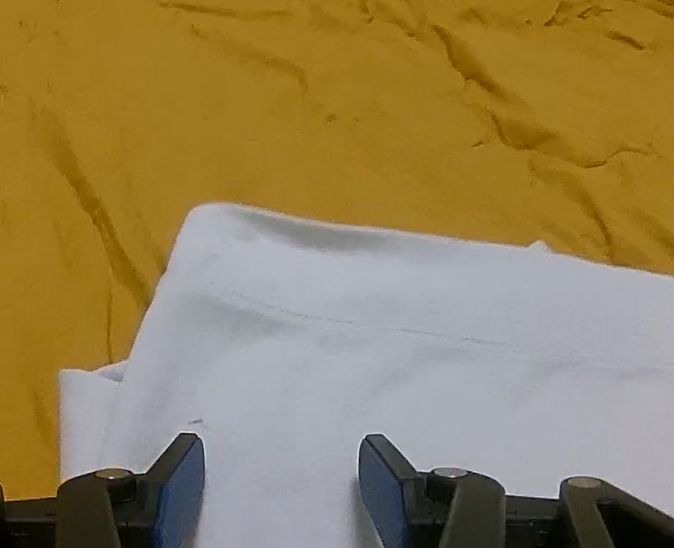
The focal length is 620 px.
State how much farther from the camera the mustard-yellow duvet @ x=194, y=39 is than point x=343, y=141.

roughly 9.3 centimeters

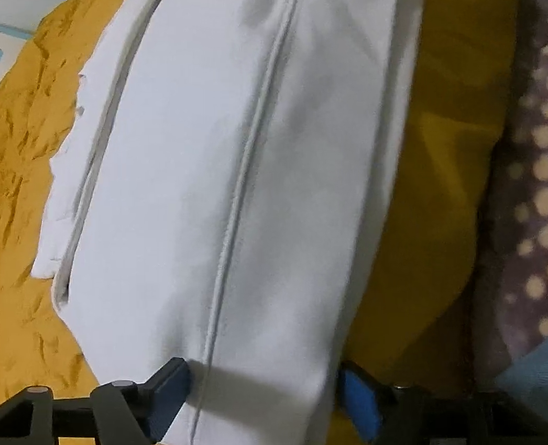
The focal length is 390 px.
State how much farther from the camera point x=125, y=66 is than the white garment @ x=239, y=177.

roughly 26.0 centimeters

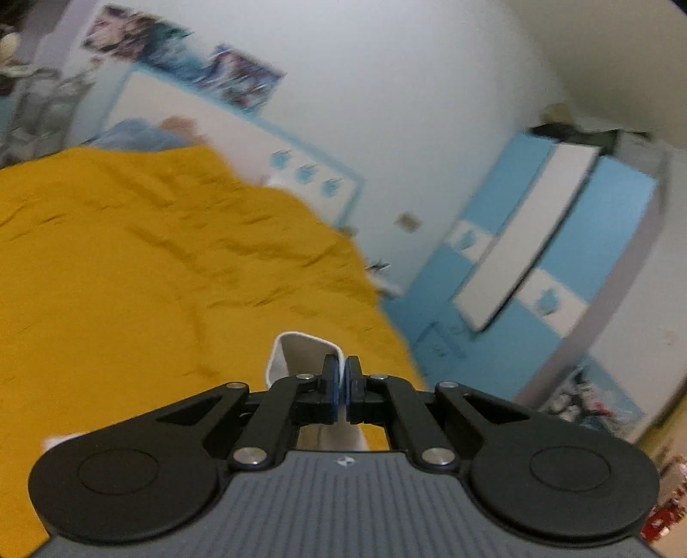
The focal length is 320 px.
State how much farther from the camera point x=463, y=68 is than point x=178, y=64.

roughly 39.4 centimeters

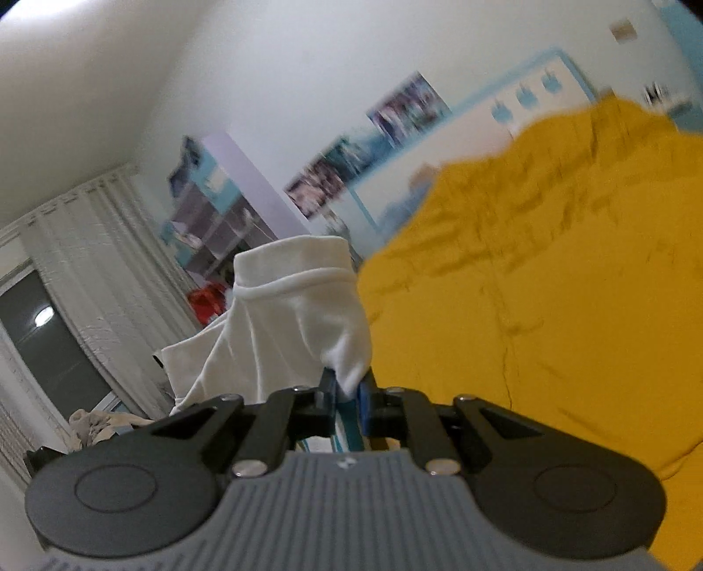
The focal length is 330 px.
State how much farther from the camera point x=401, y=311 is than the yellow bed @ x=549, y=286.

roughly 45.8 centimeters

